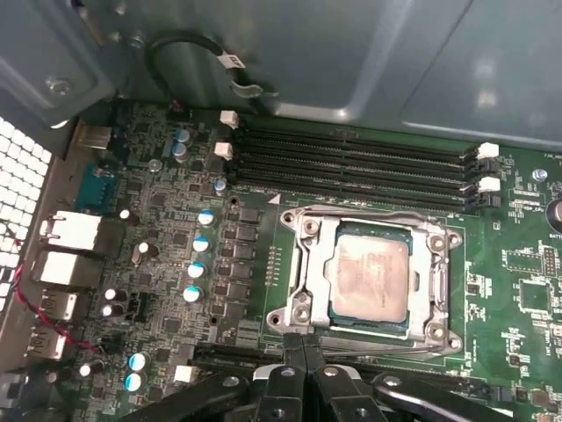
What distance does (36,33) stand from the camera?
122 mm

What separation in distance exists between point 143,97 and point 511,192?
22.7cm

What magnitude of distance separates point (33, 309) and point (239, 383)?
108 millimetres

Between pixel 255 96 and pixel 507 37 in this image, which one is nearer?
pixel 507 37

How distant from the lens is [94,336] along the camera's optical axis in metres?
0.179

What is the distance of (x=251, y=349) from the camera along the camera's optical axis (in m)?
0.178

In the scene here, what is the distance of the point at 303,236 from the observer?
19.0 centimetres

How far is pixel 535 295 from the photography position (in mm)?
189

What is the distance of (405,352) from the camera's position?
0.584 ft

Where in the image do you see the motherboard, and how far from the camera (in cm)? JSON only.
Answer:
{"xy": [519, 280], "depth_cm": 19.1}

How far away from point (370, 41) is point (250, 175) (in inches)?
3.61

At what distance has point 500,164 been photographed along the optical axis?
209 millimetres

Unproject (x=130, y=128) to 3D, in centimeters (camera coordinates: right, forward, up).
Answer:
(-9.0, 21.0, 5.2)

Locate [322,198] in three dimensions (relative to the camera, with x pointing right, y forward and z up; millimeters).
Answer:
(25, 201, 10)

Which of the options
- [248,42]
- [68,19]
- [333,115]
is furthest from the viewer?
[333,115]

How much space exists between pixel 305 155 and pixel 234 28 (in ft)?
0.256

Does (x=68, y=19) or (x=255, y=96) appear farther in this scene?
(x=255, y=96)

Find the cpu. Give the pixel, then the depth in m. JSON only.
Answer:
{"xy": [370, 279], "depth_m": 0.181}

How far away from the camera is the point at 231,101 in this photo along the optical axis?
207 mm
